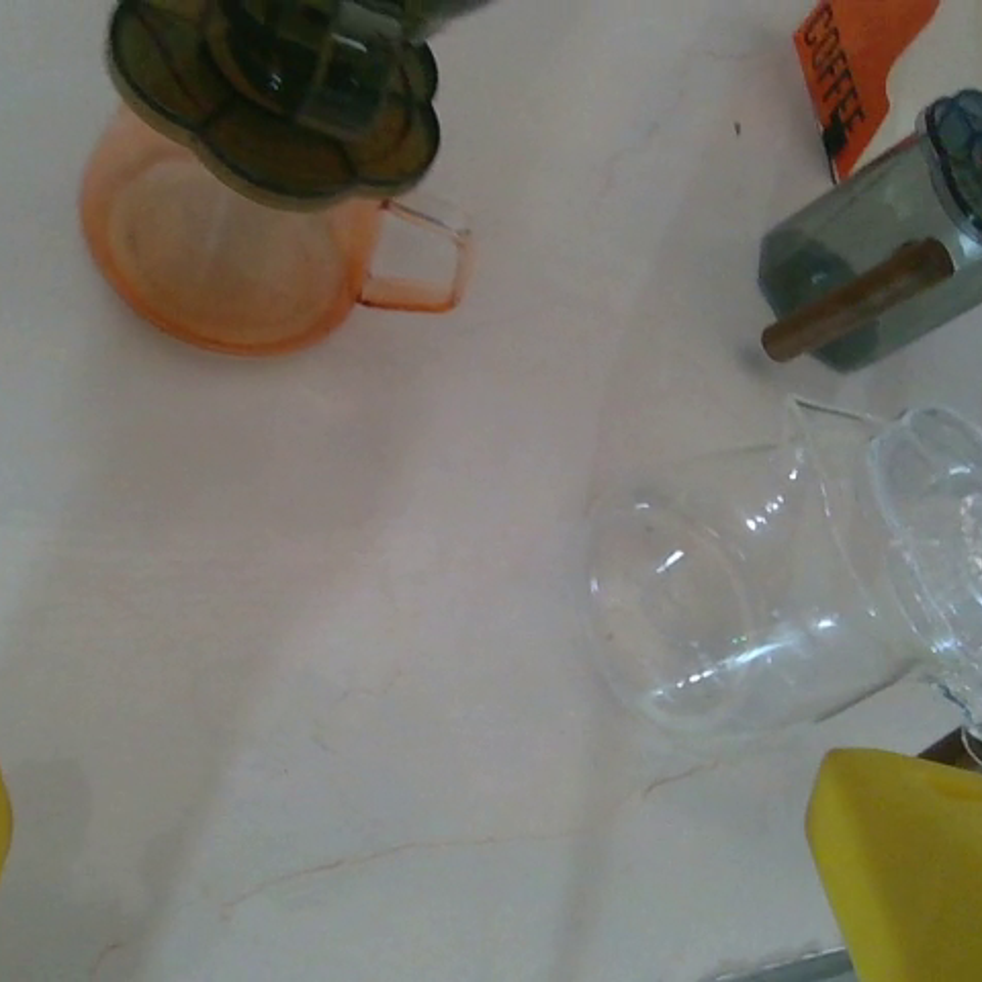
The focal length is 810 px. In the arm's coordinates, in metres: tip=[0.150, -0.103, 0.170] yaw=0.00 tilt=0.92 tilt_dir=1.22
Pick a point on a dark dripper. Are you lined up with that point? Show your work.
Dark dripper: pixel (277, 86)
Going straight down, the gripper lands at: (182, 811)
Error right in the picture ≈ -0.010 m (measured parallel to the ground, though from here the point appears right of the landing spot)
Error up in the picture ≈ 0.163 m
Picture right, in the arm's axes = (cos(yaw), sin(yaw)) = (cos(0.00), sin(0.00)) = (1.000, 0.000)
Picture up, in the arm's axes = (-sin(yaw), cos(yaw)) = (0.000, 1.000)
Move = error right · picture right + error up · picture up = -0.010 · (1.000, 0.000) + 0.163 · (0.000, 1.000) = (-0.010, 0.163) m
New position = tip + move = (0.150, -0.103) + (-0.010, 0.163) = (0.140, 0.060) m
Distance to move = √((-0.010)² + 0.163²) = 0.163 m
Lined up (within 0.02 m)? 0.163 ≥ 0.02, so no
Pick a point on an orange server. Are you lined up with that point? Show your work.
Orange server: pixel (232, 248)
Going straight down, the gripper lands at: (182, 811)
Error right in the picture ≈ -0.001 m
Error up in the picture ≈ 0.192 m
Picture right, in the arm's axes = (cos(yaw), sin(yaw)) = (cos(0.00), sin(0.00)) = (1.000, 0.000)
Picture up, in the arm's axes = (-sin(yaw), cos(yaw)) = (0.000, 1.000)
Move = error right · picture right + error up · picture up = -0.001 · (1.000, 0.000) + 0.192 · (0.000, 1.000) = (-0.001, 0.192) m
New position = tip + move = (0.150, -0.103) + (-0.001, 0.192) = (0.149, 0.089) m
Distance to move = √((-0.001)² + 0.192²) = 0.192 m
Lined up (within 0.02 m)? 0.192 ≥ 0.02, so no
